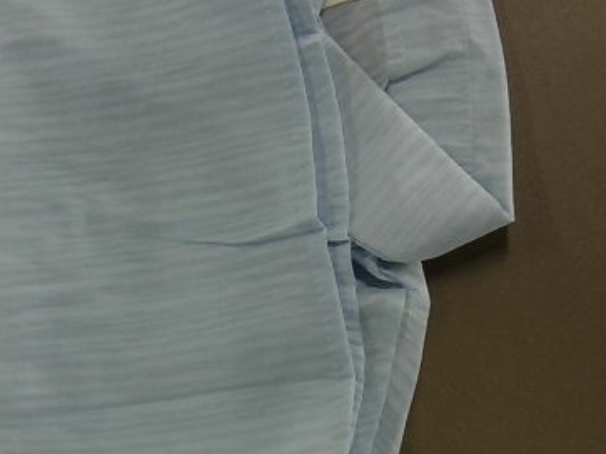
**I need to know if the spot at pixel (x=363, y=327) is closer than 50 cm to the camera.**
yes

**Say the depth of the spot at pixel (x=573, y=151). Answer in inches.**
about 11.0 in

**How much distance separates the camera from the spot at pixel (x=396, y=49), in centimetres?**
about 30.0 cm

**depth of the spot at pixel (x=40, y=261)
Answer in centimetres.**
about 31.4 cm

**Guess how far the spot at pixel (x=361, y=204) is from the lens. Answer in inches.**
about 11.3 in

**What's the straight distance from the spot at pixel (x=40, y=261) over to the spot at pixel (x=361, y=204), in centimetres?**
about 13.1 cm

